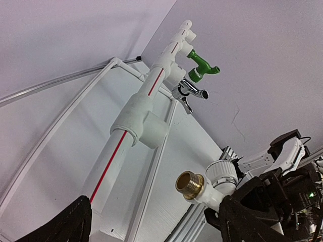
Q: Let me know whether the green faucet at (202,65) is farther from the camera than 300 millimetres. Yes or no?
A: yes
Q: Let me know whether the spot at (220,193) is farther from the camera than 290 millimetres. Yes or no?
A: no
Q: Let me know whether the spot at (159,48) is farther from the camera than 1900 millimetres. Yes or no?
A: no
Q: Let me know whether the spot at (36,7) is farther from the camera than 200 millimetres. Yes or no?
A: yes
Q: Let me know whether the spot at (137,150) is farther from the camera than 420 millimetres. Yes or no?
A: yes
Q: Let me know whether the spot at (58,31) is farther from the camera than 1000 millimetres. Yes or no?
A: no
